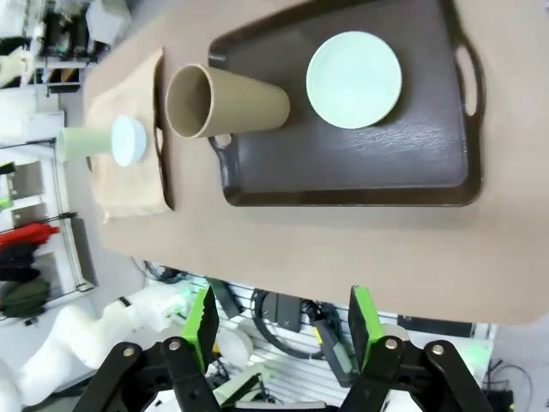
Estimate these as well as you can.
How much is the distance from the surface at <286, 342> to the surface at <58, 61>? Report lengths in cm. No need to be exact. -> 295 centimeters
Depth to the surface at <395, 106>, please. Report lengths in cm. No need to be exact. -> It's 35 centimeters away.
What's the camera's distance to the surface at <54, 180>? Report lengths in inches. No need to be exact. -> Roughly 130 inches from the viewpoint.
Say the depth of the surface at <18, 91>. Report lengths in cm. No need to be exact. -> I'd say 274 centimeters.
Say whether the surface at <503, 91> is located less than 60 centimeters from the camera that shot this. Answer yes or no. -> yes
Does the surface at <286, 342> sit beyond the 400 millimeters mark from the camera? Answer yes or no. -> yes
